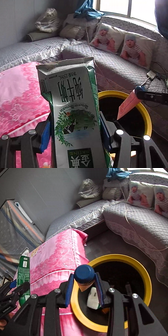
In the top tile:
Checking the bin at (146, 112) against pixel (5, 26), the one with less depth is the bin at (146, 112).
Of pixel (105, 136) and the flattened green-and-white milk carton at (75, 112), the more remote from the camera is the flattened green-and-white milk carton at (75, 112).
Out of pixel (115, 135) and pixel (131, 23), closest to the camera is pixel (115, 135).
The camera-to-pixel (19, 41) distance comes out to 1412 millimetres.
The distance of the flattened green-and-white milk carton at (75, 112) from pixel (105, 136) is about 41 millimetres.
